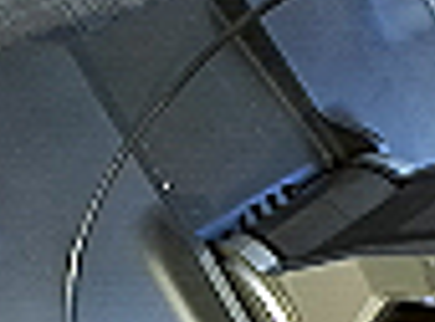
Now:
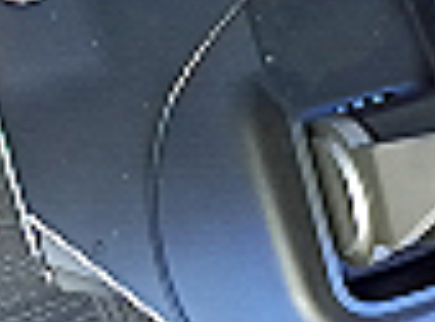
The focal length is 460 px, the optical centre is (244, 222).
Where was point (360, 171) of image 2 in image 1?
[275, 294]
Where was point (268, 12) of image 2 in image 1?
[155, 139]
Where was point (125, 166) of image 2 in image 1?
out of view
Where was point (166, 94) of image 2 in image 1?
[69, 253]
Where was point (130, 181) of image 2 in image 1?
out of view
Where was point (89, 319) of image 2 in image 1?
out of view
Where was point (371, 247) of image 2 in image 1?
out of view
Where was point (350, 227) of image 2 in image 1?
out of view
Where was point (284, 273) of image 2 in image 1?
out of view
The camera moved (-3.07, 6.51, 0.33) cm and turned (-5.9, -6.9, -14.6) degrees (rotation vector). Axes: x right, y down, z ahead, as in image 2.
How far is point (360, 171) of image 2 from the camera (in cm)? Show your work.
Match in image 1: (275, 294)
Lens distortion: small
With the camera's turn undone = (275, 294) rotated by (5.9, 6.9, 14.6) degrees = (317, 260)
Parallax in y = 260 − 171 = 89 px
Pixels from centre = 260 − 222 = 38 px
Depth = (focal length × move down − pixels from centre × move ahead) ÷ parallax = (460 × 6.51 − 38 × 0.33) ÷ 89 = (2994.6 − 12.54) ÷ 89 = 2982.06 ÷ 89 = 33.5 cm
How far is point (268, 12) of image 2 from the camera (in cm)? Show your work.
Match in image 1: (155, 139)
Lens distortion: small
With the camera's turn undone = (155, 139) rotated by (5.9, 6.9, 14.6) degrees = (239, 78)
Parallax in y = 78 − 12 = 66 px
Pixels from centre = 78 − 222 = -144 px
Depth = (focal length × move down − pixels from centre × move ahead) ÷ parallax = (460 × 6.51 − (-144) × 0.33) ÷ 66 = (2994.6 − (-47.52)) ÷ 66 = 3042.12 ÷ 66 = 46.1 cm
